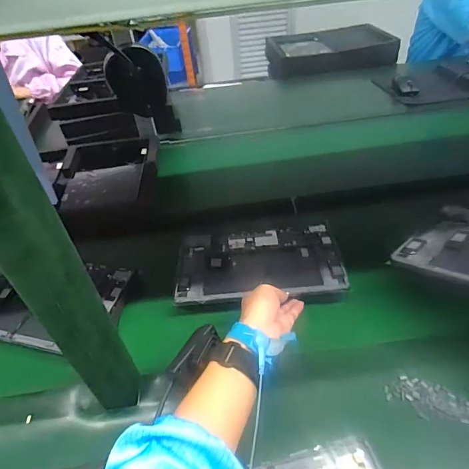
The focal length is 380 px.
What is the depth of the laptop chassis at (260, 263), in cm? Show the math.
Edges: (176, 271), (341, 257)
Actual size ~ 26.4 cm
Size in the image = sqrt((341 - 176)**2 + (271 - 257)**2) = 166 px
Depth = focal length * actual size / size in the image = 380 * 26.4 / 166 = 60.4 cm
